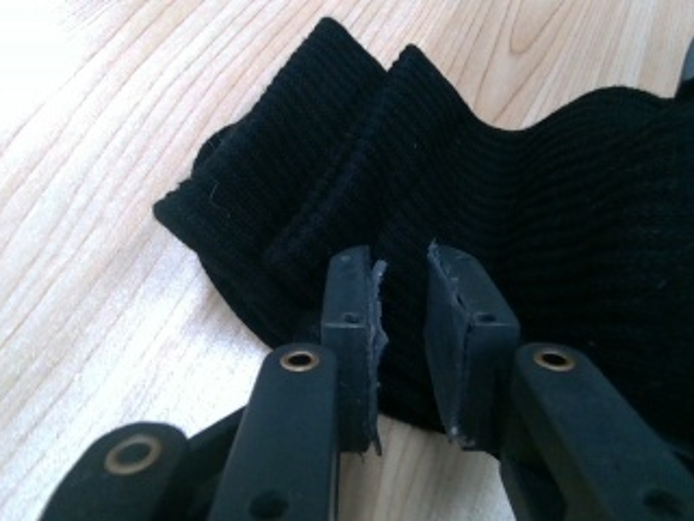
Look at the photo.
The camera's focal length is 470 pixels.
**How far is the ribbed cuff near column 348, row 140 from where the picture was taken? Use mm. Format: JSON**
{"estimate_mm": 99}

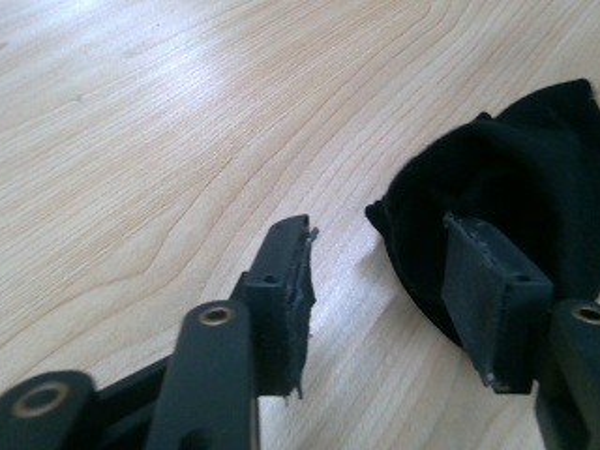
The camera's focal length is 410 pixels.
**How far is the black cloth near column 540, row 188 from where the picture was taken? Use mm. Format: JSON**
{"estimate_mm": 85}

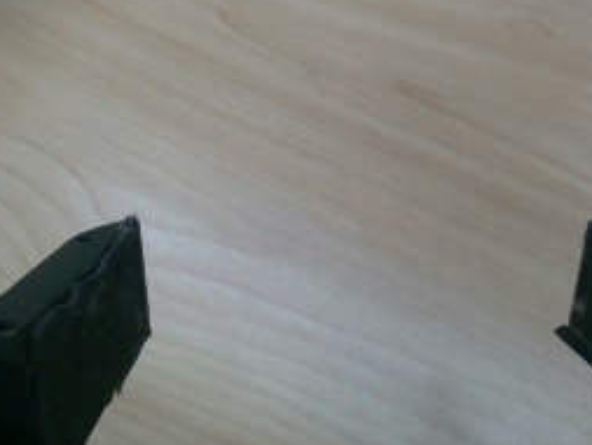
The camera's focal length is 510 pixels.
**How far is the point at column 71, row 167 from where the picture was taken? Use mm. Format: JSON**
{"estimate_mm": 202}

